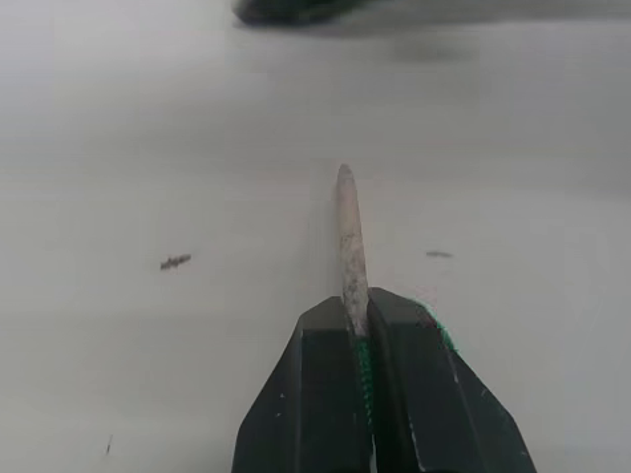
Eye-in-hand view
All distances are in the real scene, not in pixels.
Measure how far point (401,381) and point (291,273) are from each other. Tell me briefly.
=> Looks like 5.4 cm.
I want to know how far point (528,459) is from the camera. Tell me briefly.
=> 6.1 cm or so.
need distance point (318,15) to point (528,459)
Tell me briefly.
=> About 15.6 cm apart.
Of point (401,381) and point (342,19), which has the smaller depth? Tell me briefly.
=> Pretty sure it's point (401,381).
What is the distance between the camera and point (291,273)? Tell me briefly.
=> Maybe 11.6 cm.
